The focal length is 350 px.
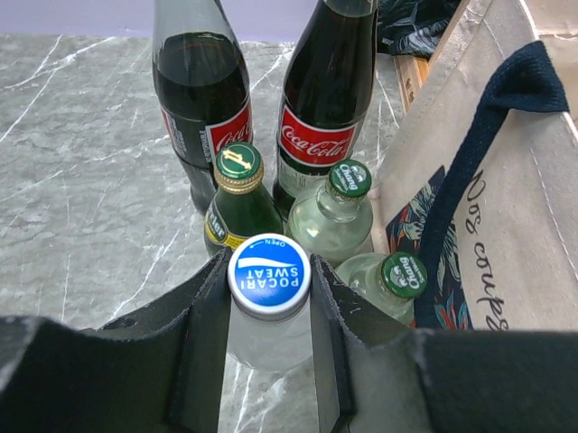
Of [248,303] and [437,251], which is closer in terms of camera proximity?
[248,303]

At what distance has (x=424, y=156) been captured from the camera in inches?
10.13

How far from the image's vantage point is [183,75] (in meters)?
0.198

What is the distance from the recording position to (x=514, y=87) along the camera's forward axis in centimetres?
14.6

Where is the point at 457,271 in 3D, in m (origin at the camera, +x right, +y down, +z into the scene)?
(0.100, 0.031, 0.207)

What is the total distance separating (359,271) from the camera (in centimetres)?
23.5

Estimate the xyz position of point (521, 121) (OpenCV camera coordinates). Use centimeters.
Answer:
(10.1, -4.2, 15.1)

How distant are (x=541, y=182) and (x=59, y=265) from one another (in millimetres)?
395

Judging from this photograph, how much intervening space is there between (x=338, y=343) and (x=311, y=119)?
0.180 metres

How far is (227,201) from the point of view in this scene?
0.219 meters

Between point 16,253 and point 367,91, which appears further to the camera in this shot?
point 16,253

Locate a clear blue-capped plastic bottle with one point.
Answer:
[268,271]

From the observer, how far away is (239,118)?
23.8 centimetres

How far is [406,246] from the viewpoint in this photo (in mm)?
295

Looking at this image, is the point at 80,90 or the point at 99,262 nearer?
the point at 99,262

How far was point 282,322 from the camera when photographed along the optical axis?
0.459ft

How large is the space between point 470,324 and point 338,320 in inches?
5.89

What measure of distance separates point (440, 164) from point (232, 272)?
171mm
